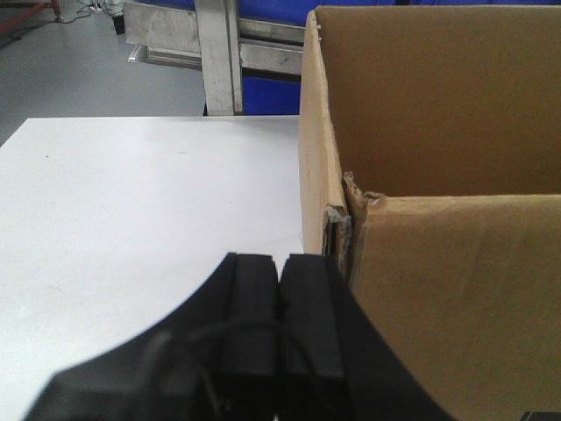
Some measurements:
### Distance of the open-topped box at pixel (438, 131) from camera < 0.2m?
No.

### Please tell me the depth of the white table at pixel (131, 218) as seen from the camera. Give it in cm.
56.3cm.

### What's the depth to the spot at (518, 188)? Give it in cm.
47.9cm.

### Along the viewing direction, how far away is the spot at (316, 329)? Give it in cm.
8.3cm.

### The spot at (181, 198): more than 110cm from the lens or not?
No.

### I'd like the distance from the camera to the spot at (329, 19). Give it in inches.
14.4in.

